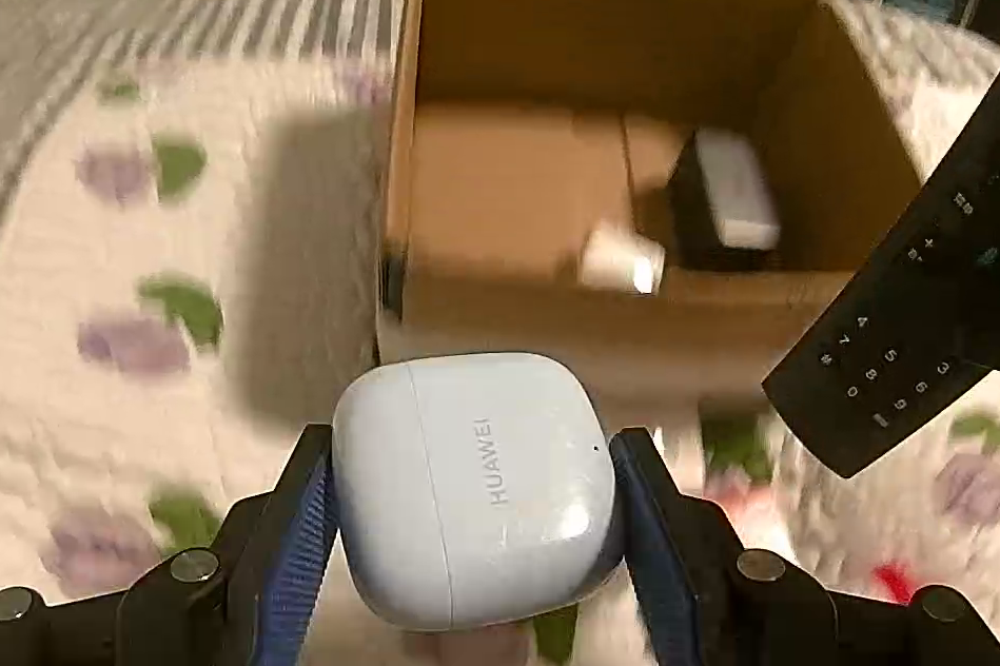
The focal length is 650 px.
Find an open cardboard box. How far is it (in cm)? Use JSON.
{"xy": [573, 20], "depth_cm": 31.2}
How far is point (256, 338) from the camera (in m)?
0.266
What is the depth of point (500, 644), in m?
0.206
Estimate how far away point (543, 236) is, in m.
0.316
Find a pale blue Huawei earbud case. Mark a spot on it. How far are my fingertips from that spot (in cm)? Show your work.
Where the fingertips would meet: pixel (472, 447), depth ≈ 13.1 cm
Pale blue Huawei earbud case: pixel (473, 488), depth ≈ 9.7 cm
Forward = object depth - fingertip depth = 9.7 - 13.1 = -3.4 cm
Right of the fingertips ≈ 0.0 cm
Down from the fingertips ≈ -0.2 cm
Total distance = sqrt(forward^2 + right^2 + down^2) = sqrt((-3.4)^2 + 0.0^2 + (-0.2)^2) = 3.4 cm
